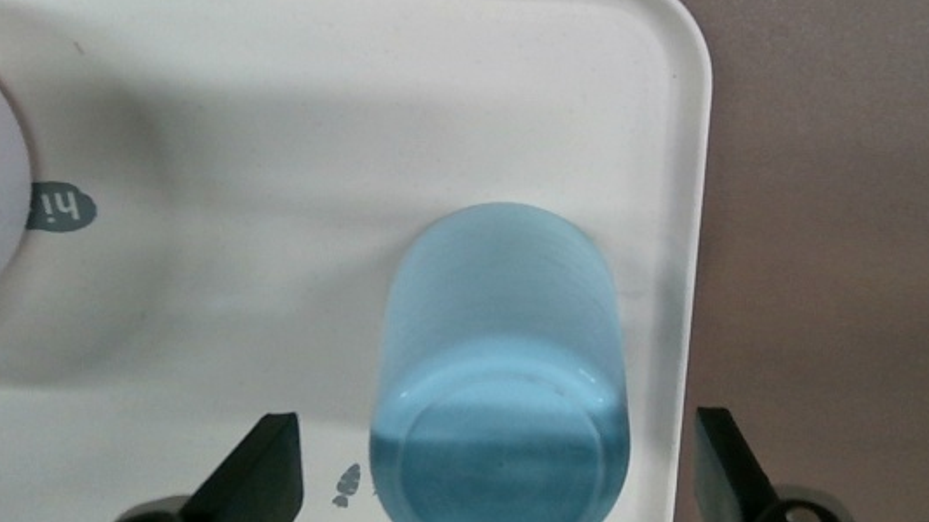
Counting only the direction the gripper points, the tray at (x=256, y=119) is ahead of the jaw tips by 1.8 inches.
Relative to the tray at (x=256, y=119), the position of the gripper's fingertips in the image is lower.
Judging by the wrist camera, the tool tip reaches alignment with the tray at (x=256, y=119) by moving up.
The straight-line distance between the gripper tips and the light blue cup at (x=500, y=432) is 1.3 inches.
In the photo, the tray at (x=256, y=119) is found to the left of the gripper.
